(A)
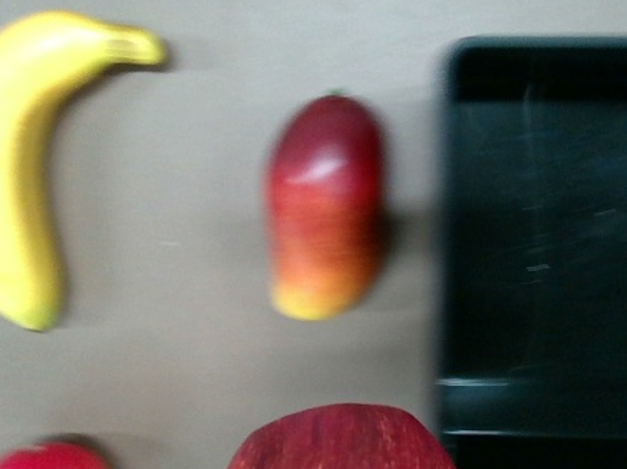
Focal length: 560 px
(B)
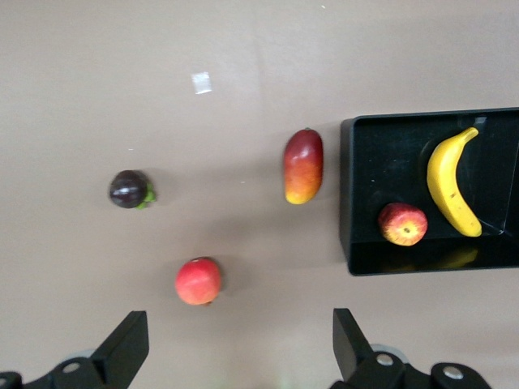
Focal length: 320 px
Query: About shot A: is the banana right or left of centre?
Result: left
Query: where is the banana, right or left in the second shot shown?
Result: right
